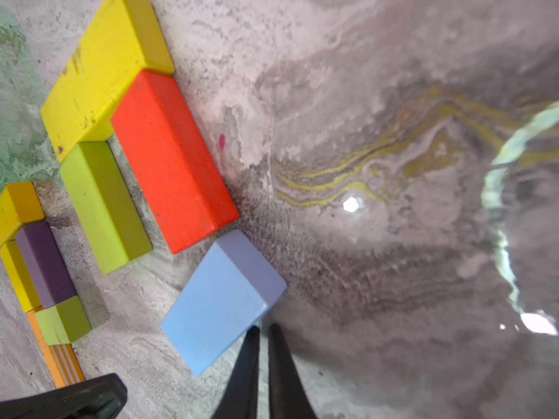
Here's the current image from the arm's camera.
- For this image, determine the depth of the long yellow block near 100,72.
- It's roughly 9 cm from the lens.
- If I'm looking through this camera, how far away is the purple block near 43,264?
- That's 17 cm.
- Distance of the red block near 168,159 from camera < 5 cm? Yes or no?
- no
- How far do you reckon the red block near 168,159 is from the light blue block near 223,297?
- It comes to 5 cm.
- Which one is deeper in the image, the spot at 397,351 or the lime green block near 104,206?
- The more distant is the lime green block near 104,206.
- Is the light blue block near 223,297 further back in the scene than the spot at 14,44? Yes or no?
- no
